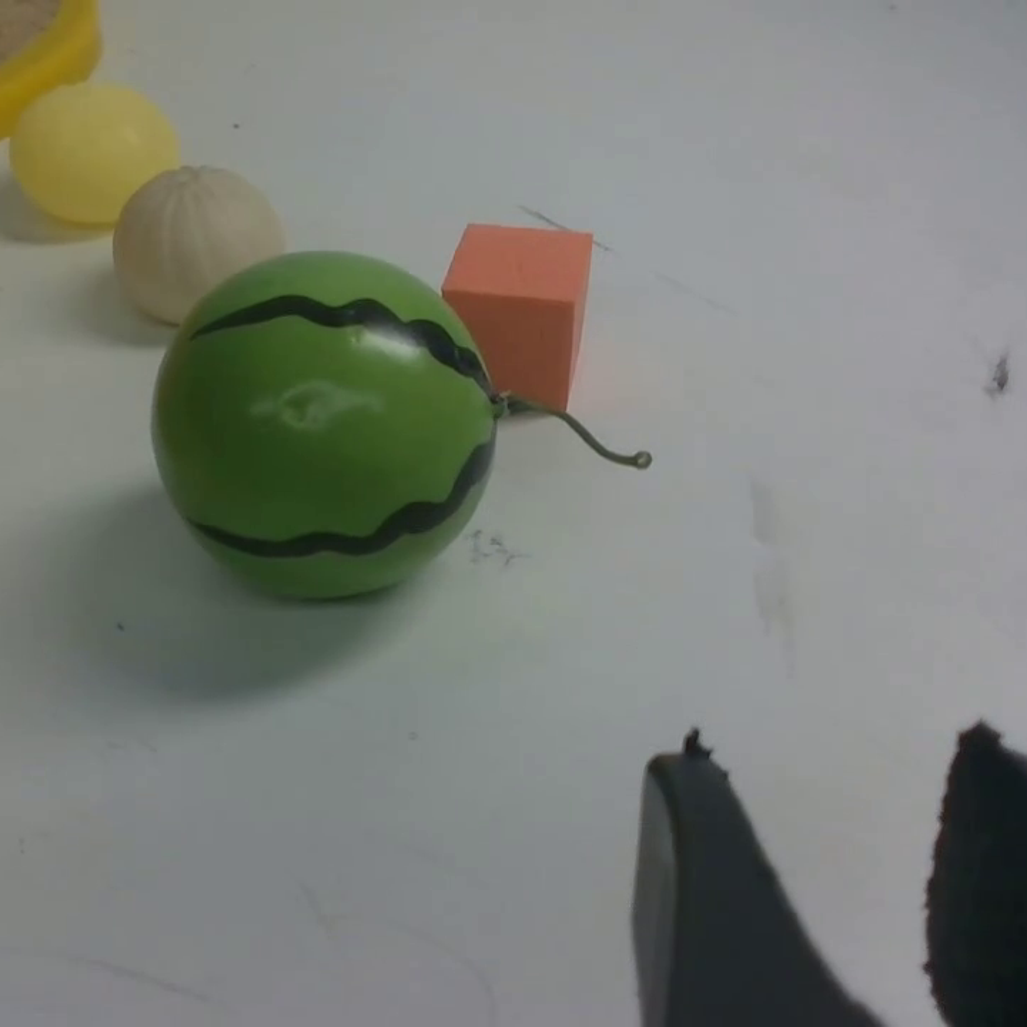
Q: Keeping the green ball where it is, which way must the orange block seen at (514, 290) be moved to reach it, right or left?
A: Left.
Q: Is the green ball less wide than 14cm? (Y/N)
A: Y.
